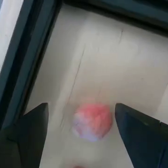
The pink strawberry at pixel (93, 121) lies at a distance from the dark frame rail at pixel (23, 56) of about 7 centimeters.
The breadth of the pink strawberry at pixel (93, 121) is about 3 centimeters.
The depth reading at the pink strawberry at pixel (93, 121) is 11 centimeters.
